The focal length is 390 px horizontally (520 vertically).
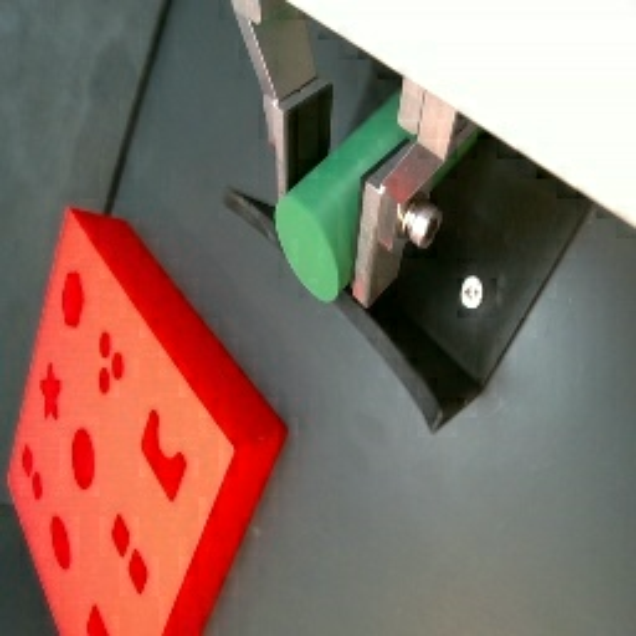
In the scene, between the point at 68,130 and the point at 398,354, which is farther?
the point at 68,130

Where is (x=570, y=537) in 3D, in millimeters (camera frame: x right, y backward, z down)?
(113, -168, 71)

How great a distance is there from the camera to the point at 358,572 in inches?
8.83

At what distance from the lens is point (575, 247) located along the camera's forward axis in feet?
0.55

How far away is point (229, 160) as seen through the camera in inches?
11.19

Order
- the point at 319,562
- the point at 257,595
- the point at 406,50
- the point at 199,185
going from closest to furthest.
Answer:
the point at 406,50
the point at 319,562
the point at 257,595
the point at 199,185

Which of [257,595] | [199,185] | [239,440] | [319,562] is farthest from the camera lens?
[199,185]

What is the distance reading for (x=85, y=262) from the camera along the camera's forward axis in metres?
0.30

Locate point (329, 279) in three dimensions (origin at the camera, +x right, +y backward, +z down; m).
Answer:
(0.007, -0.144, -0.011)

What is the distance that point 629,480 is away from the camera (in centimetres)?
15.7

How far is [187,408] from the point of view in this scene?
0.23m

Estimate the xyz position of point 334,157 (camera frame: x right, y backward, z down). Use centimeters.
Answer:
(0.9, -14.7, -4.6)

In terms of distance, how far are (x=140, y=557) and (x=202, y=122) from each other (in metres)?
0.24

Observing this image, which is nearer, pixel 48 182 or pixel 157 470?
pixel 157 470

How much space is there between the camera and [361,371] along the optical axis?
0.23 metres

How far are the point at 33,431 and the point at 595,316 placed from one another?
42.6 centimetres

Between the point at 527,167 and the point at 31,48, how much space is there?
1.219 ft

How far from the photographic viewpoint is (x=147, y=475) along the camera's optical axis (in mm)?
254

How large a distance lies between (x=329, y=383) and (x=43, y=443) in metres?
0.27

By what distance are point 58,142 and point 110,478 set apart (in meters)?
0.23

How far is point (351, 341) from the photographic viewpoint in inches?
9.00

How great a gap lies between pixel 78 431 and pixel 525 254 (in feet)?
1.06

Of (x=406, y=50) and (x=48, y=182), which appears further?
(x=48, y=182)
